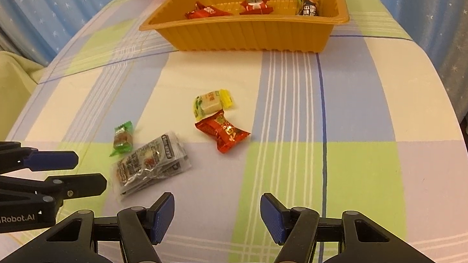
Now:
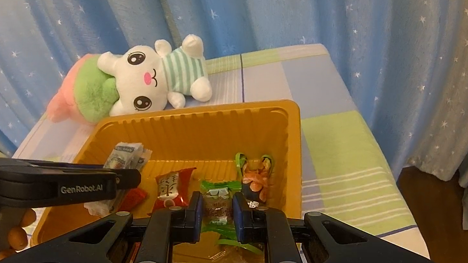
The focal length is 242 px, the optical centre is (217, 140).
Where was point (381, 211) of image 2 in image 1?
[391, 29]
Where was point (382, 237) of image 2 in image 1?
[394, 38]
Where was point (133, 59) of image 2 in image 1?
out of view
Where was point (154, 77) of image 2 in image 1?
out of view
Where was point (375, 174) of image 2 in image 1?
[385, 15]
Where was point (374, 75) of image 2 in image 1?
[392, 4]
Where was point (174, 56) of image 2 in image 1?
out of view
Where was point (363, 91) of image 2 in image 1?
hidden
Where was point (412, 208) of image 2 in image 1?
hidden
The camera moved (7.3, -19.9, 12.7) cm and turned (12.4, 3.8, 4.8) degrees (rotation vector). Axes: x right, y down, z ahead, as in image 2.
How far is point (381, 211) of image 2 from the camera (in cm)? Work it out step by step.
Match in image 1: (391, 29)
Lens distortion: too large to triangulate
Depth ≈ 19.2 cm
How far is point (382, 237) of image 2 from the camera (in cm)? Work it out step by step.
Match in image 1: (394, 38)
Lens distortion: too large to triangulate
Depth ≈ 17.5 cm
